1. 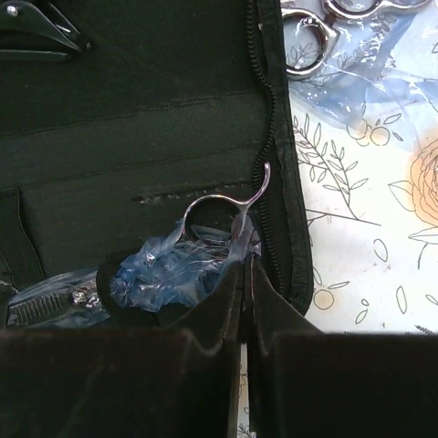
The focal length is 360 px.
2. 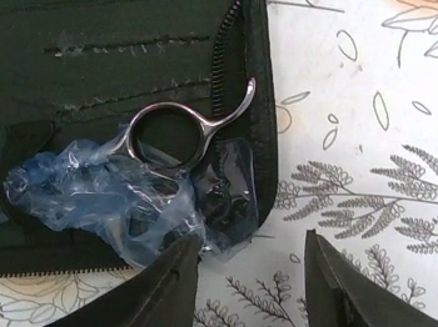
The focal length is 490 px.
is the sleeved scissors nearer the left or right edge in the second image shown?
Left
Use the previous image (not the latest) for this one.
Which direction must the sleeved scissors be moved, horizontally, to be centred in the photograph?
Left
